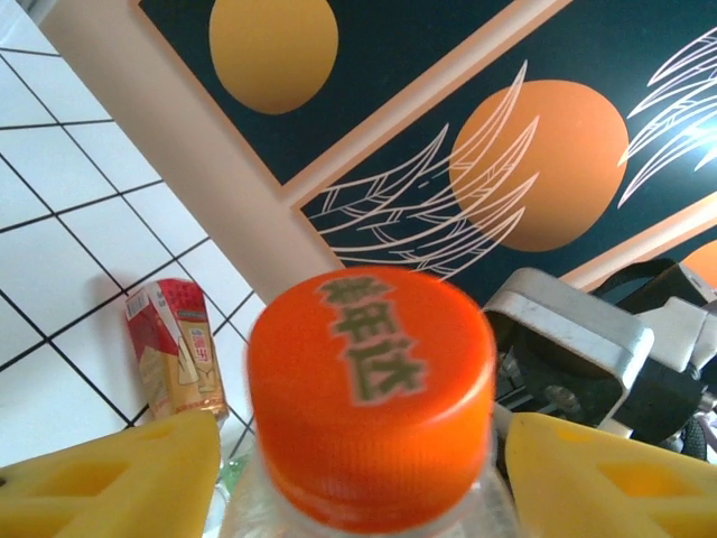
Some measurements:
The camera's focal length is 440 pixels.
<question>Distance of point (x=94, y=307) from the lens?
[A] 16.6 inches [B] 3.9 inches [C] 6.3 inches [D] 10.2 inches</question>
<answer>A</answer>
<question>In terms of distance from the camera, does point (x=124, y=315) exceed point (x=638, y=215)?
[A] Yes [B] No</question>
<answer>B</answer>
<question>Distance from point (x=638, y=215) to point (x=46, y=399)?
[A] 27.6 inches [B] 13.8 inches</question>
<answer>A</answer>
